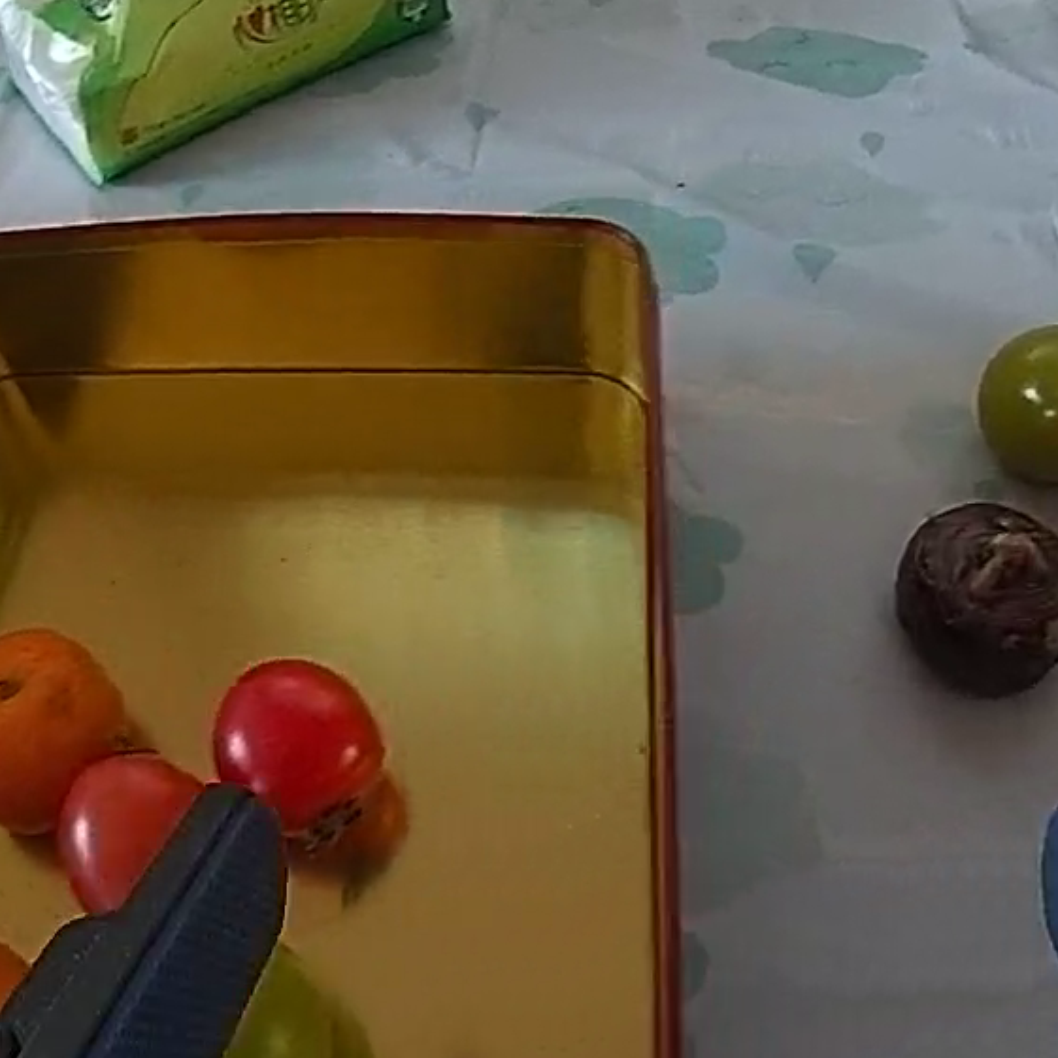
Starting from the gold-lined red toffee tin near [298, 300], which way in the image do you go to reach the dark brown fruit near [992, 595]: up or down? down
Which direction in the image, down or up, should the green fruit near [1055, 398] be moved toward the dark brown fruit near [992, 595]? down
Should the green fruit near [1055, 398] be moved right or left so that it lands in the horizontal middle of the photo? left
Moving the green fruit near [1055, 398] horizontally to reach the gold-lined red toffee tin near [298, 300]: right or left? left
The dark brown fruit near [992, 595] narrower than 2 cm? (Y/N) N
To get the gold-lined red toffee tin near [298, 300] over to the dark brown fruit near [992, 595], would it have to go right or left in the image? right
